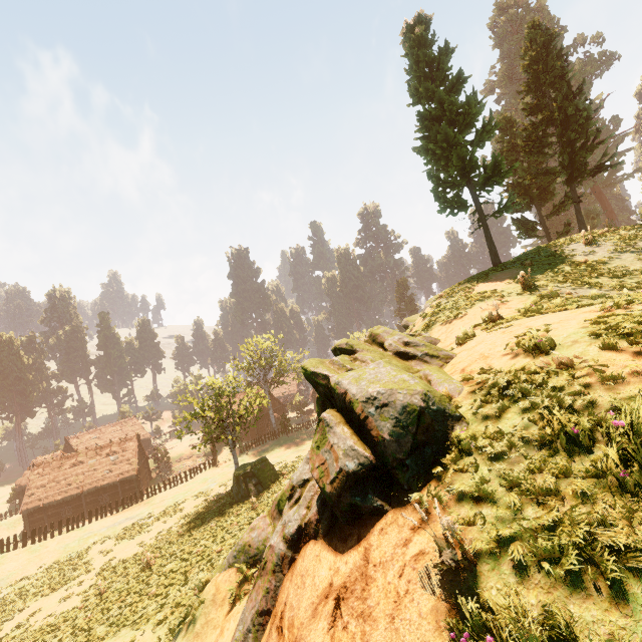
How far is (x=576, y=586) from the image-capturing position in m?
2.83

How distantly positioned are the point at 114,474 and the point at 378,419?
5014 cm

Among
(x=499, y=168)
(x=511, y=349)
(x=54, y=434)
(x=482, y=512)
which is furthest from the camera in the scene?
(x=54, y=434)

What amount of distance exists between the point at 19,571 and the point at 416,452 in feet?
123

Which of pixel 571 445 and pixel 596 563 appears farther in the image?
pixel 571 445

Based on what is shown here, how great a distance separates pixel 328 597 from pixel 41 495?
52539mm

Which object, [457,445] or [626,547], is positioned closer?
[626,547]

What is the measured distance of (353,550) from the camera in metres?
4.71

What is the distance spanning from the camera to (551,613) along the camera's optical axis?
9.10ft

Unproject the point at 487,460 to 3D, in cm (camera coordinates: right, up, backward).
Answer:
(222, -187, -429)

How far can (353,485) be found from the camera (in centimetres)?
495

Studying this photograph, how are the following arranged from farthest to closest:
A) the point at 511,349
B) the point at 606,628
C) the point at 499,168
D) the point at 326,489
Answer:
the point at 499,168
the point at 511,349
the point at 326,489
the point at 606,628

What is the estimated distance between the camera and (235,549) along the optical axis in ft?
30.6

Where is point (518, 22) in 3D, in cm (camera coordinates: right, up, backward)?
(3786, 5732, -6166)

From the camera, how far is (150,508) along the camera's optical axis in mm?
32500

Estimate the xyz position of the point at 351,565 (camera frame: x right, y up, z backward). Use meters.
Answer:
(0.43, -3.46, -4.54)

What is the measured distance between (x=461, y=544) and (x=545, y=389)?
2.63m

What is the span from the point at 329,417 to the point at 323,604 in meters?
2.61

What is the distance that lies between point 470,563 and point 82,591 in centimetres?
2819

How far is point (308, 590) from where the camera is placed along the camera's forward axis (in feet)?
16.3

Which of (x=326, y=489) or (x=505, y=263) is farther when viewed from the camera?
(x=505, y=263)

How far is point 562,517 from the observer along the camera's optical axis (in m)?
3.25

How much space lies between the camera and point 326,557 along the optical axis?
5105 mm
